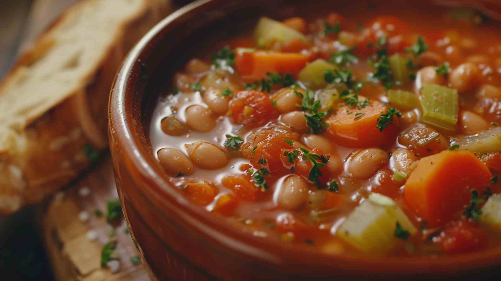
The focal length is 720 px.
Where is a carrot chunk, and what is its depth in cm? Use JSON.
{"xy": [445, 184], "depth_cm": 20.3}
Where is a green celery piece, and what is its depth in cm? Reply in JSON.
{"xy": [274, 32], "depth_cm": 27.9}
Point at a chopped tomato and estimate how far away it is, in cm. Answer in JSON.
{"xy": [253, 109], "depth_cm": 23.8}
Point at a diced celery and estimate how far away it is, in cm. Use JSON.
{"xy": [375, 225], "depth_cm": 19.1}
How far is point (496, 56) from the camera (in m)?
0.278
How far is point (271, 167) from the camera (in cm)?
21.9
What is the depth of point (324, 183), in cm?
21.6
